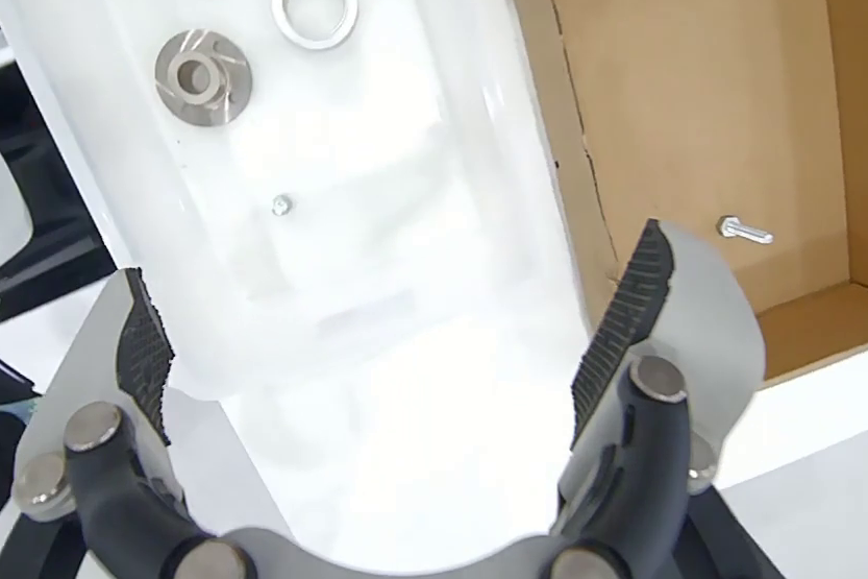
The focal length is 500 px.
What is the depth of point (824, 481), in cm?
136.4
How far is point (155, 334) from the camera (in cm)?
10.9
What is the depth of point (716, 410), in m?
0.08
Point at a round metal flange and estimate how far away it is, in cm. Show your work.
Location: (204, 76)
Edge pixels: (203, 29), (203, 125)
Size in pixels = 125 − 29 = 96 px
True size ≈ 5.5 cm
Distance = focal length × true size ÷ size in pixels = 500 × 5.5 ÷ 96 = 28.6 cm
